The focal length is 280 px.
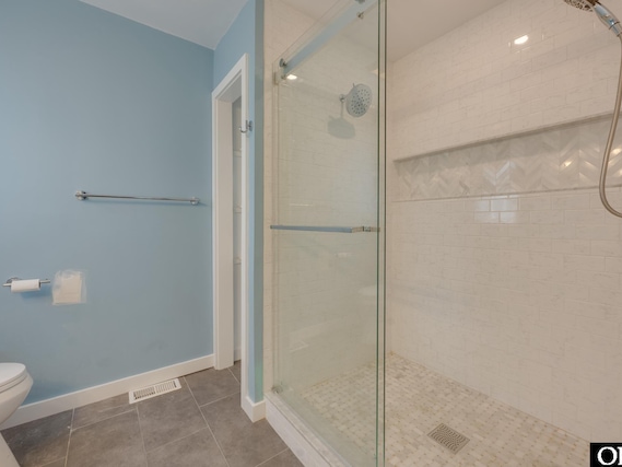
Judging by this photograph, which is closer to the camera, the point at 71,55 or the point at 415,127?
the point at 71,55

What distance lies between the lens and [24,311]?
1689 millimetres

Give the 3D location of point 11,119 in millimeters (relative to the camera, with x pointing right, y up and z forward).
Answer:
(-1654, 629, 1635)

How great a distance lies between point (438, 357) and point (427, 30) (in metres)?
2.41

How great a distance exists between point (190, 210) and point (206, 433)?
1.44 m

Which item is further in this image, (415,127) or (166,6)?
(415,127)

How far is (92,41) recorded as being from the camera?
1.82 m

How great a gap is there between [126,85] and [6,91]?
1.90 feet

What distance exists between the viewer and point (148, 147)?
2.00 meters

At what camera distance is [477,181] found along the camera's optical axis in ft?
6.33

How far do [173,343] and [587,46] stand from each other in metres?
3.10

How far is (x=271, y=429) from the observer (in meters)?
1.60

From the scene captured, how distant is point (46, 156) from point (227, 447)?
1925 mm

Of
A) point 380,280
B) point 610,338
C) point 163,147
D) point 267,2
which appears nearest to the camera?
point 380,280

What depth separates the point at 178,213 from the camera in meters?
2.13

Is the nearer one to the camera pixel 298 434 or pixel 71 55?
pixel 298 434

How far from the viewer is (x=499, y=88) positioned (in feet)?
5.70

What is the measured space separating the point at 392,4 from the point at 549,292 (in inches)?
78.3

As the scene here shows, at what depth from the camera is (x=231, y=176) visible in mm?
2274

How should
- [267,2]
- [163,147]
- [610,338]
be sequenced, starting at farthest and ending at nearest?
[163,147] > [267,2] > [610,338]

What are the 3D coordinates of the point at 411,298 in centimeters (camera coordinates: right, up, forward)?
(84, -54, 234)

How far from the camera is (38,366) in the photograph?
1.72 meters

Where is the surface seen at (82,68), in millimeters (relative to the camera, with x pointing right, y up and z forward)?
(-1398, 1013, 1797)
